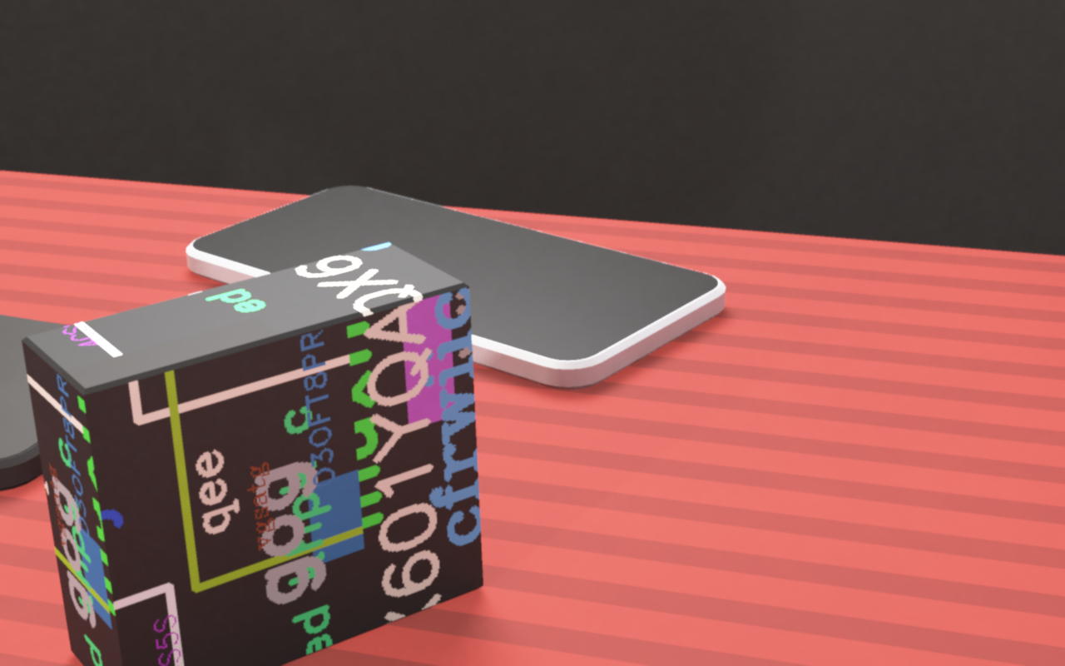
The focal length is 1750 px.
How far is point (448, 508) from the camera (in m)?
0.352
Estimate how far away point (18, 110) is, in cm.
103.3
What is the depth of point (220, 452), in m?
0.317
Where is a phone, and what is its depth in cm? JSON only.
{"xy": [510, 273], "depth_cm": 50.6}
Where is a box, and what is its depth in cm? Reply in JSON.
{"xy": [261, 463], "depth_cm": 32.3}
